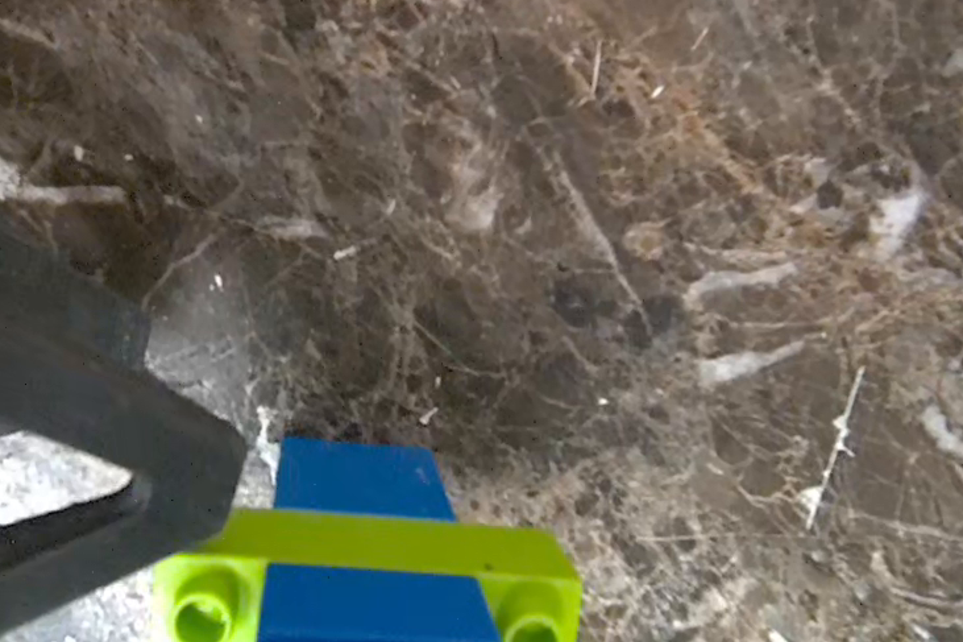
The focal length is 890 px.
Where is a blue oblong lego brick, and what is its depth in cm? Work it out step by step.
Pixel: (358, 479)
Edges: (277, 472), (442, 485)
Size in the image = sqrt((442 - 277)^2 + (485 - 472)^2) = 166 px
Real size ≈ 3.1 cm
Distance = focal length * real size / size in the image = 890 * 3.1 / 166 = 16.6 cm
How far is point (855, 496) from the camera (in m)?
0.196
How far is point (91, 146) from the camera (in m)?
0.175
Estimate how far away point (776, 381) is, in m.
0.191
